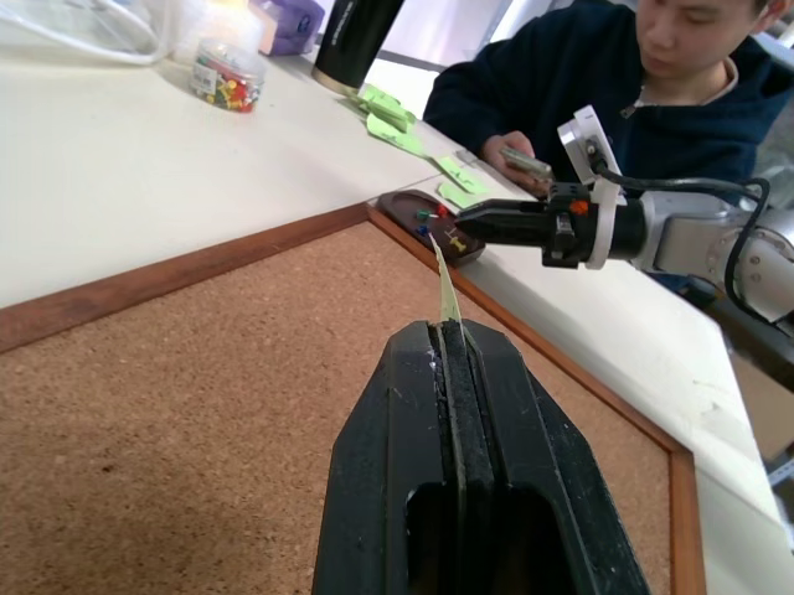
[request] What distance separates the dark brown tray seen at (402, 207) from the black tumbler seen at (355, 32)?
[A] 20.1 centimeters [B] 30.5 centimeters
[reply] B
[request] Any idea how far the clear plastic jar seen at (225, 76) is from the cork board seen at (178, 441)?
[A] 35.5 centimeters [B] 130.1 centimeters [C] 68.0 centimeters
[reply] A
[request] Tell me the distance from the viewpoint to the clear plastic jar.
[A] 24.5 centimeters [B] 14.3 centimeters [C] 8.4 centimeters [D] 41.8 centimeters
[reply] D
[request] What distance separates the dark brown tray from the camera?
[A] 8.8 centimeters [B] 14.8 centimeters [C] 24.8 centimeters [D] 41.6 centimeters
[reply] D
